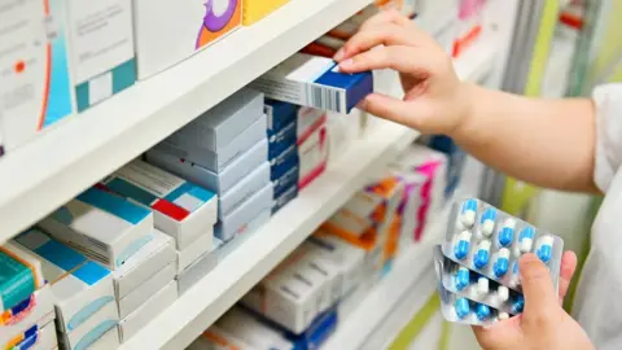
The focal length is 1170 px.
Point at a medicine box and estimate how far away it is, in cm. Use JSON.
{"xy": [315, 83], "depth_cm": 97.4}
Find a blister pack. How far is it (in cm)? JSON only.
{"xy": [498, 243], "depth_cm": 97.3}
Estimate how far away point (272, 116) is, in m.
1.019
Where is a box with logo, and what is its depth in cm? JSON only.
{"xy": [167, 200], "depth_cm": 95.3}
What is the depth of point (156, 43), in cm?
85.3
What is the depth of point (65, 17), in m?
0.783
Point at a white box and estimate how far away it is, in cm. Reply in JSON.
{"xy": [101, 226], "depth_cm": 90.0}
